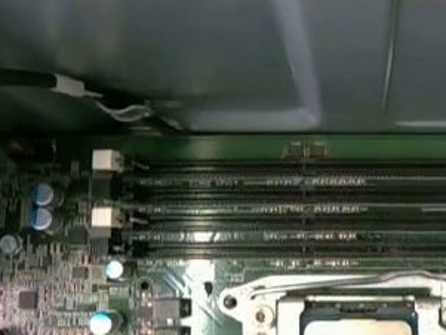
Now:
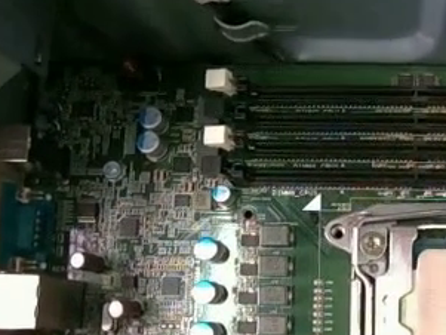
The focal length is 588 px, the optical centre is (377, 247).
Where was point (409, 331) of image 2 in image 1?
out of view
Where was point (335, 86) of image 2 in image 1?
[226, 159]
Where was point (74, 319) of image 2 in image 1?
out of view
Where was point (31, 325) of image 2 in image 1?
out of view
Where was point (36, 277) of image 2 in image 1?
out of view
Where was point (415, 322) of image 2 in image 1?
out of view
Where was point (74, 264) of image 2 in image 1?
out of view
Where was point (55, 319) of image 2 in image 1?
out of view
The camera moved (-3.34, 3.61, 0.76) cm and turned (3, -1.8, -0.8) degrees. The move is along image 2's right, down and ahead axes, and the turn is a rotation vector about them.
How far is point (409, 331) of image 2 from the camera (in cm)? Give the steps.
Same point in image 1: out of view, so can't triangulate
Depth by eye ≈ 19.7 cm
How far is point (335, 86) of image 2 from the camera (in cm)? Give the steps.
Same point in image 1: (226, 159)
Lens distortion: small
With the camera's turn undone = (226, 159) rotated by (-3, 1.8, 0.8) degrees = (247, 189)
Disparity in y = 189 - 86 = 103 px
Pixels from centre = 189 - 247 = -58 px
Depth = (focal length × move down - pixels from centre × move ahead) / disparity = (588 × 3.61 - (-58) × 0.76) / 103 = (2122.68 - (-44.08)) / 103 = 2166.76 / 103 = 21.0 cm
